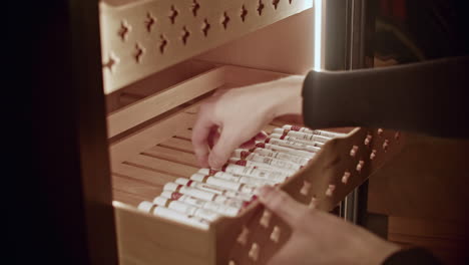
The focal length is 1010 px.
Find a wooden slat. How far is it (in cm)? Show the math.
Location: (164, 100)
Endpoints: (108, 126), (223, 73)
Size in pixels = sqrt((223 - 108)^2 + (126 - 73)^2) = 127 px
Actual size ≈ 22.0 cm
Depth = focal length * actual size / size in pixels = 1010 * 22.0 / 127 = 175.0 cm
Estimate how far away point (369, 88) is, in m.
1.453
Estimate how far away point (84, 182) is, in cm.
125.6
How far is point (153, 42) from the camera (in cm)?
132.4
